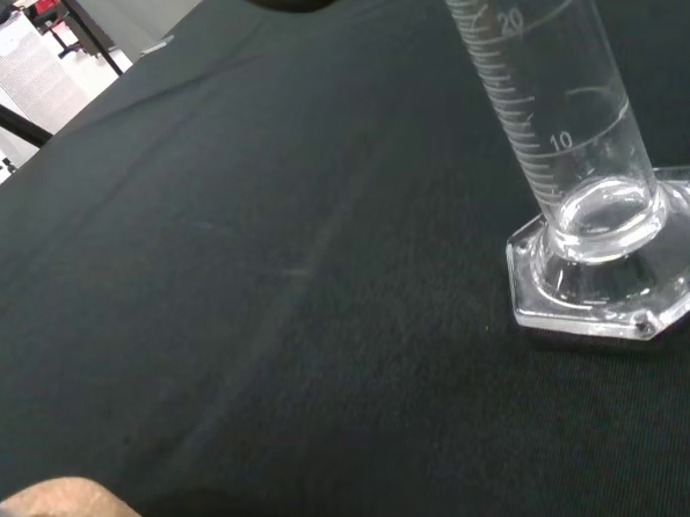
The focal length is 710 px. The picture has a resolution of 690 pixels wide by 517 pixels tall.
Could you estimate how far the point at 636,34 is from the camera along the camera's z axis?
27.0 centimetres

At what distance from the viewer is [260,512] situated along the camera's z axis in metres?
0.185

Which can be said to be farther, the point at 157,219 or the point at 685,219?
the point at 157,219

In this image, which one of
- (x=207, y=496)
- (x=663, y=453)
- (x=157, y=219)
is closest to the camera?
(x=663, y=453)

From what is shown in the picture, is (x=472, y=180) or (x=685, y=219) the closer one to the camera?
(x=685, y=219)

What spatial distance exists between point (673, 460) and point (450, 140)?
169 mm

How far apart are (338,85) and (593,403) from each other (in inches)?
11.16

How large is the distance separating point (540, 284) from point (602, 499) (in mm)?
61

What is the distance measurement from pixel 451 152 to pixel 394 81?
99 millimetres

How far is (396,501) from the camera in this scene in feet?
0.543

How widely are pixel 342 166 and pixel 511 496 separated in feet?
0.635

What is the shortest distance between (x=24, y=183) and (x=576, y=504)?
0.591 meters

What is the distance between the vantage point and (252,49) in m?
0.568

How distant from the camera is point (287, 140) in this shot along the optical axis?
0.378 meters

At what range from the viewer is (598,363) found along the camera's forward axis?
0.539ft

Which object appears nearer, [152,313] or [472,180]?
[472,180]

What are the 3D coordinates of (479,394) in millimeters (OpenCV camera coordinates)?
(33, 34, 176)

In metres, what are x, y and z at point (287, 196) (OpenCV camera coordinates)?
(-0.026, -0.028, 0.324)

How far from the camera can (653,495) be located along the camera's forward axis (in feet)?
0.443

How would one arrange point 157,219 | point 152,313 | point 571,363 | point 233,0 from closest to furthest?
point 571,363, point 152,313, point 157,219, point 233,0

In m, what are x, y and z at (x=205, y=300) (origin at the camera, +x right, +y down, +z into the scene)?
(-0.056, 0.017, 0.288)

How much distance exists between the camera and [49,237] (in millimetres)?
467

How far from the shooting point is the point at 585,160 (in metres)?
0.164
